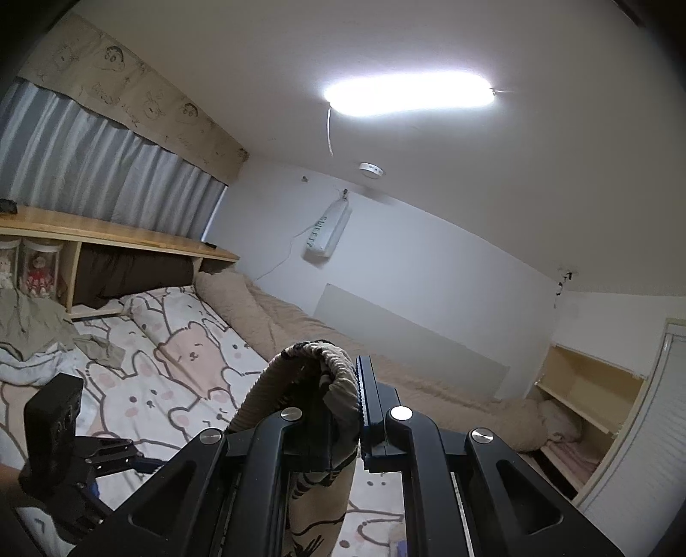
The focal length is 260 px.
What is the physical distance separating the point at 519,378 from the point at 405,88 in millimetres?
1573

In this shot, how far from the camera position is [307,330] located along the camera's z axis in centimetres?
128.8

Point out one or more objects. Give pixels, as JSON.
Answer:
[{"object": "wooden cubby", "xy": [591, 386]}, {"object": "band", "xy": [330, 369]}, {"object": "wooden headboard shelf", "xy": [107, 236]}]

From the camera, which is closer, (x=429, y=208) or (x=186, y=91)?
(x=186, y=91)

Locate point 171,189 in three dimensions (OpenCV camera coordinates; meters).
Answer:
(-0.904, -0.544, 1.079)

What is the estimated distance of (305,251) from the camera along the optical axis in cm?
145.0

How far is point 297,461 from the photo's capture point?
68 millimetres

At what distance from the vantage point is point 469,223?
1.222 m

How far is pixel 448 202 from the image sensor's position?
110.0 centimetres

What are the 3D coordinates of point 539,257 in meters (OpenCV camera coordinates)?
(1.012, -0.190, 1.109)

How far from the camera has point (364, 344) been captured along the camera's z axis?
55.33 inches

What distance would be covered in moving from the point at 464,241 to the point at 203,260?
1.399 meters

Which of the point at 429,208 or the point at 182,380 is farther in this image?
the point at 429,208

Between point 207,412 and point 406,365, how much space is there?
931 mm

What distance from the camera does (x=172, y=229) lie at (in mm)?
1220

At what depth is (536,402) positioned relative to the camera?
118.1cm

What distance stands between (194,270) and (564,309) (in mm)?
2121

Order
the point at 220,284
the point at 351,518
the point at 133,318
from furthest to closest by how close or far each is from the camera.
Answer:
the point at 220,284 > the point at 133,318 > the point at 351,518
